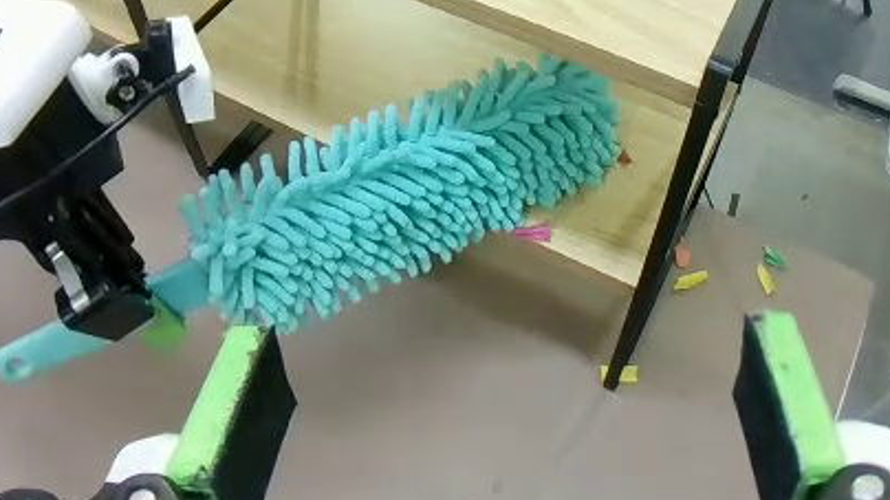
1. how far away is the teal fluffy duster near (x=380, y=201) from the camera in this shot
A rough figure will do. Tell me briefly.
The range from the camera to the teal fluffy duster near (x=380, y=201) is 18 in.
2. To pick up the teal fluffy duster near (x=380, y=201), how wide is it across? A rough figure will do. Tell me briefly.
The teal fluffy duster near (x=380, y=201) is approximately 4 in in width.
